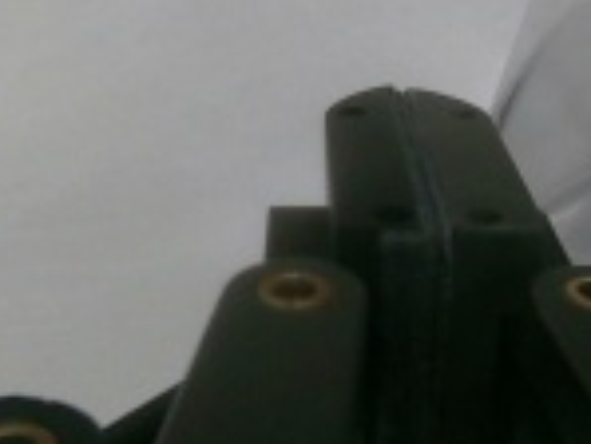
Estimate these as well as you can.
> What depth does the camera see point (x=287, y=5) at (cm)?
Estimated at 16.3 centimeters.
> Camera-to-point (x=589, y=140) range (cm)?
It's roughly 15.5 centimeters from the lens.
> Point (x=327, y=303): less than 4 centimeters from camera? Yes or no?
No.
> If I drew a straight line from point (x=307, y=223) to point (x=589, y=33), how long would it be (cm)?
approx 9.1 centimeters
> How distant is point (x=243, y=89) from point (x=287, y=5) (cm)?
Just about 1.9 centimeters.
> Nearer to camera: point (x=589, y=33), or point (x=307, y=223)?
I'd say point (x=307, y=223).
